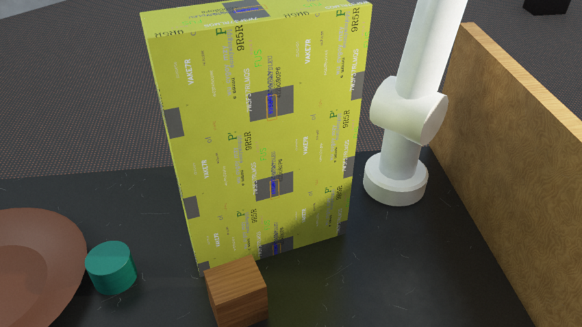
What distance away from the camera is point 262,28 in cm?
36.1

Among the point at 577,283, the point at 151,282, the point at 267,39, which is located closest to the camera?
the point at 267,39

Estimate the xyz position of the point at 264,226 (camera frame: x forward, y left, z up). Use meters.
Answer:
(0.510, 0.030, -0.073)

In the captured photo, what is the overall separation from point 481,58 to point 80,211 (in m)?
0.561

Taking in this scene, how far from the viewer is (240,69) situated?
376 millimetres

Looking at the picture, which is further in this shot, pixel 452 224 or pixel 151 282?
pixel 452 224

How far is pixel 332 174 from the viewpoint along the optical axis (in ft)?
1.633

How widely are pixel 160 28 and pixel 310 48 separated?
0.412ft

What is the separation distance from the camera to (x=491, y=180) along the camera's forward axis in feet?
1.803

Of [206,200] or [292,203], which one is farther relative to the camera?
[292,203]

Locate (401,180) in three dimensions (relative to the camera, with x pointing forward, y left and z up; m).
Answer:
(0.602, -0.149, -0.022)

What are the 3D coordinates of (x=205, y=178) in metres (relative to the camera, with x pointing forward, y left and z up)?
(0.435, 0.084, -0.015)

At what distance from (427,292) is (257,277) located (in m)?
0.199

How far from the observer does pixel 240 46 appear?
0.364 m

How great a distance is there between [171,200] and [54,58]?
2.077 metres

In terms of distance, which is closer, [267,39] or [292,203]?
[267,39]

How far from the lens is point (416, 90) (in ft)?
1.708

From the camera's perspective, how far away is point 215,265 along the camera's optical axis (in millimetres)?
520

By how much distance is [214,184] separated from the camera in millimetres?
444

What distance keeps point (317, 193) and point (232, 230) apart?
4.12 inches

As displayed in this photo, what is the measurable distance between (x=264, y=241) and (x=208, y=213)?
9.2cm

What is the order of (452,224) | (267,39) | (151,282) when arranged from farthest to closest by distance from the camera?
(452,224) > (151,282) > (267,39)

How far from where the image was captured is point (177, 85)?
1.197ft
